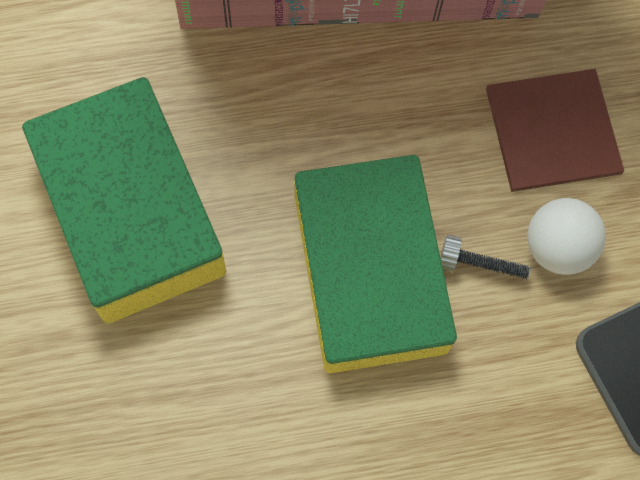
the ball at (566, 236) distance to camera: 21.6 inches.
the bolt at (478, 260) distance from lens: 22.5 inches.
the spot at (409, 174) z-depth: 22.2 inches.
